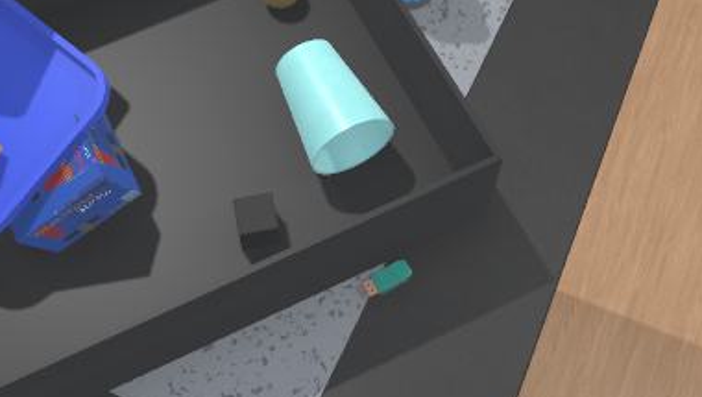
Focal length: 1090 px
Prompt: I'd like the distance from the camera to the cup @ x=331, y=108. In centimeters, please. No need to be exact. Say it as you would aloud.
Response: Ninety-nine centimetres.

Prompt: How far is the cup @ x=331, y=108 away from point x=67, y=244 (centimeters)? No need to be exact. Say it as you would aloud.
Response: Twenty-eight centimetres.

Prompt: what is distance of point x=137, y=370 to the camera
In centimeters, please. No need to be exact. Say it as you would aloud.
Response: Ninety-five centimetres.

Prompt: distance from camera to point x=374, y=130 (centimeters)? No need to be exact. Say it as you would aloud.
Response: One hundred five centimetres.

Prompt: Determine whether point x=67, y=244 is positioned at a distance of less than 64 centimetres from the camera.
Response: No.

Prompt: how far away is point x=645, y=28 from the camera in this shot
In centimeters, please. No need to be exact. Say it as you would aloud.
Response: One hundred thirteen centimetres.

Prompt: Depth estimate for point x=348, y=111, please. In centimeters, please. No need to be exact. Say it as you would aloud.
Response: Ninety-nine centimetres.

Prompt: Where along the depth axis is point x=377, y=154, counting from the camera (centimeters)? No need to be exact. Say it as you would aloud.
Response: One hundred six centimetres.

